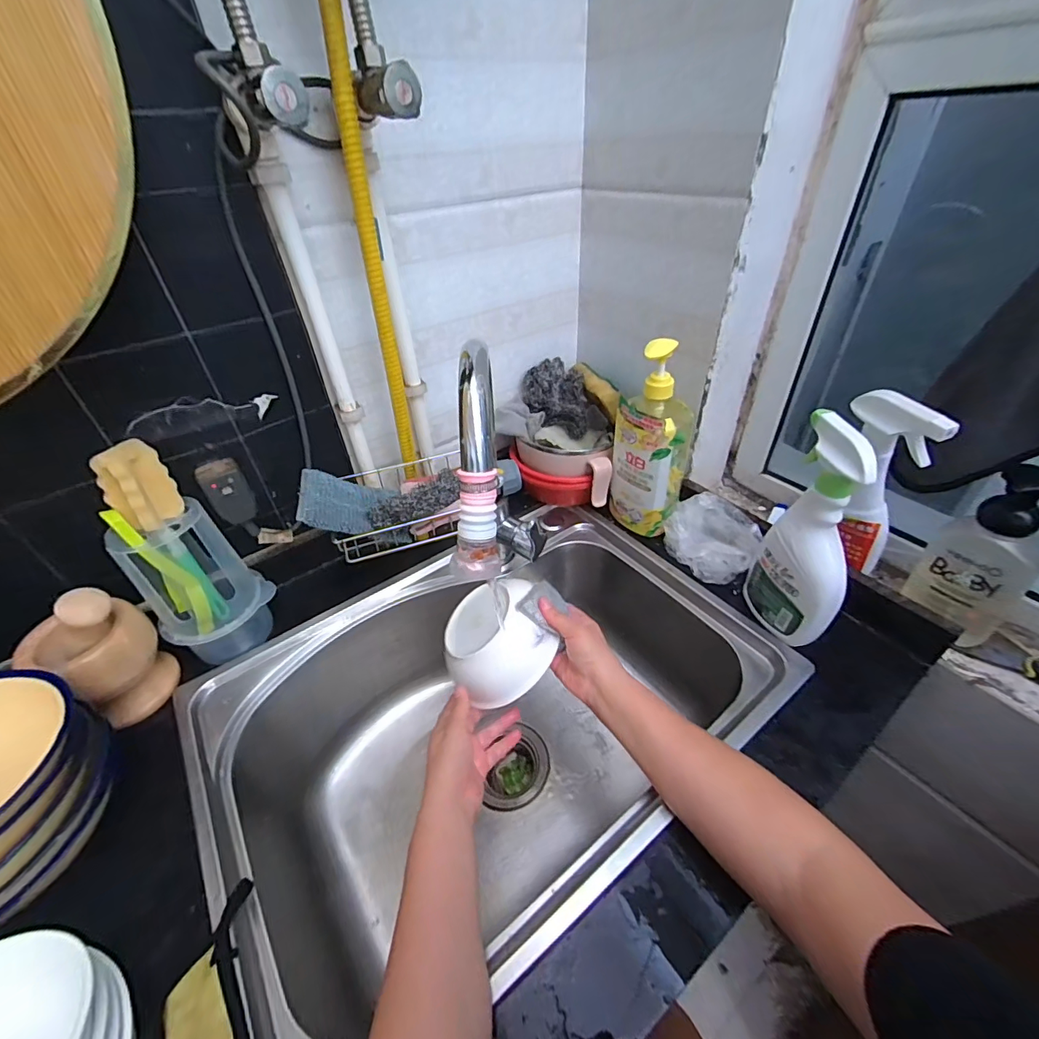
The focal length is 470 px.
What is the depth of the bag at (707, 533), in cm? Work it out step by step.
Endpoints: (677, 505), (750, 567)
Real span ≈ 13.1 cm
Span in the image = √((750 - 677)² + (567 - 505)²) = 96 px
Distance from the camera = focal length × real span / span in the image = 470 × 13.1 / 96 = 64.1 cm
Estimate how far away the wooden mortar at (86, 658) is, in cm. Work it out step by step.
Endpoints: (44, 620), (171, 696)
Real span ≈ 15.5 cm
Span in the image = √((171 - 44)² + (696 - 620)²) = 148 px
Distance from the camera = focal length × real span / span in the image = 470 × 15.5 / 148 = 49.2 cm
